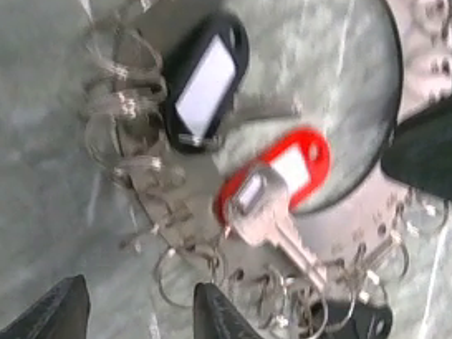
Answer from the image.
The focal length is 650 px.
**In this image, is the black tag at (x=204, y=71) narrower than 10 mm? (Y/N)**
N

**The black tag at (x=204, y=71) — depth? I need it in millimetres. No need to be exact.**
184 mm, roughly.

**What is the true 3D distance from the silver key at (x=259, y=209) to the red tag at (x=300, y=156)? I need it in millimetres. No need to be exact.**
Close to 24 mm.

**Estimate the camera's range to the silver key at (x=259, y=209). I need it in millimetres. No need to be exact.**
Approximately 211 mm.

**depth from camera for the red tag at (x=300, y=156)
I need it in millimetres. No need to be exact.**
The red tag at (x=300, y=156) sits about 218 mm away.

